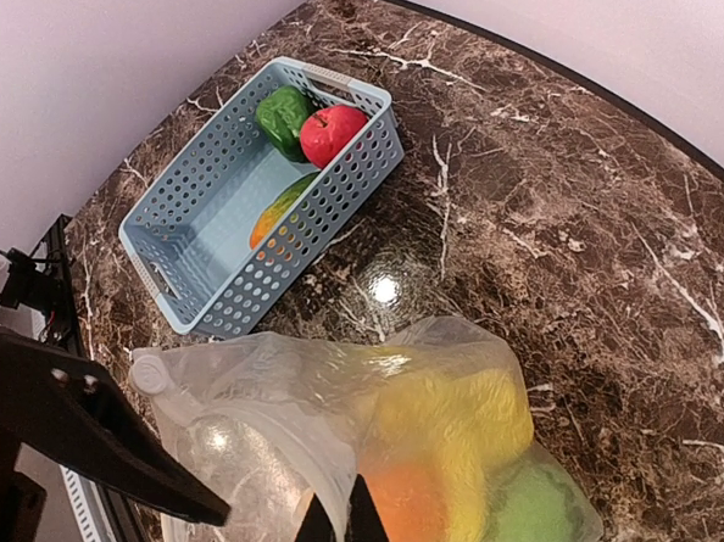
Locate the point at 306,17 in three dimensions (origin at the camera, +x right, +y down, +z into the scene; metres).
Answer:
(-0.093, -0.450, 0.643)

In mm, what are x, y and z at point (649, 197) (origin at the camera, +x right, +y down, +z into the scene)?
(271, -70, 327)

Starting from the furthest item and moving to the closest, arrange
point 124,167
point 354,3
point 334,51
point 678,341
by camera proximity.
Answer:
point 124,167
point 354,3
point 334,51
point 678,341

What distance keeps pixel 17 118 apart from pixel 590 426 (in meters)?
0.899

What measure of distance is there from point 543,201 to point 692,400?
22.3 cm

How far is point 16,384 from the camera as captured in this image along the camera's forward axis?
0.254 feet

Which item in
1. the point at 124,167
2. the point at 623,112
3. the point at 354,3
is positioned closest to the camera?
the point at 623,112

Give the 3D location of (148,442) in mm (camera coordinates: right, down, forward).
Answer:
(-68, 55, 114)

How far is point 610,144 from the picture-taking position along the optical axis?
1.185 ft

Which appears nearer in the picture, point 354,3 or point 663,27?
point 663,27

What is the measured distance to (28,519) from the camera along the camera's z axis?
4.09 inches

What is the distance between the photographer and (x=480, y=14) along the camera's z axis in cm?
48.3

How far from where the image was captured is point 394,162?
0.424 metres

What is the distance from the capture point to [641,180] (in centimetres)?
33.6

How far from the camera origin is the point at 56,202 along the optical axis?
2.184 feet

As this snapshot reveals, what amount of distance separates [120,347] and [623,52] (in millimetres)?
695

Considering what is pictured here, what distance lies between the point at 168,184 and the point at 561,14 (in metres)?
0.501

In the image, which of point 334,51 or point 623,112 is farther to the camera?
point 334,51

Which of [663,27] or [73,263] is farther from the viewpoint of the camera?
[73,263]

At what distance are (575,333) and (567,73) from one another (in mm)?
305

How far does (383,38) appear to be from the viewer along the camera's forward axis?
54.2cm

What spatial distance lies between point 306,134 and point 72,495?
55.2 cm

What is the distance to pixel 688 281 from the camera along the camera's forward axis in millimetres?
287
